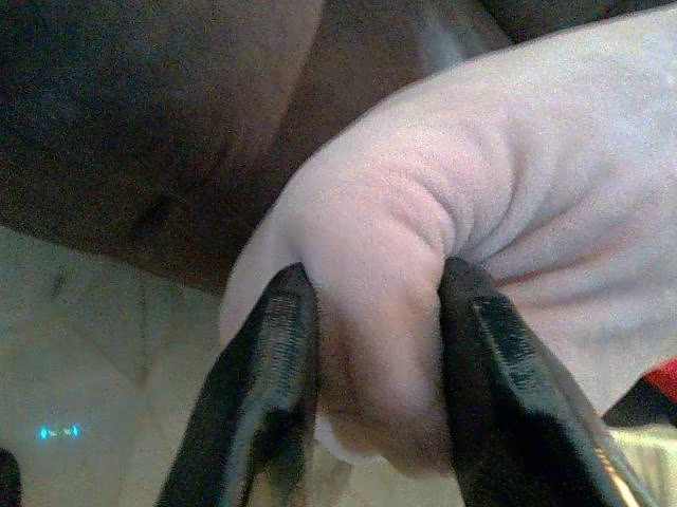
How far off is pixel (332, 39) from whoever took this picture? (in centimetres)
Answer:
40.0 cm
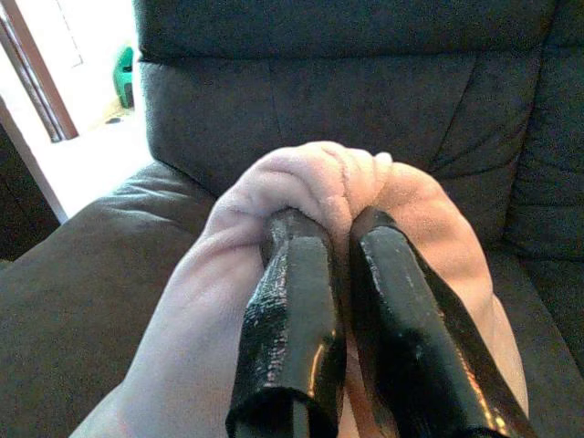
How far off is pixel (374, 69) from whoever took this picture? (in centimetres)
Answer:
55.1 cm
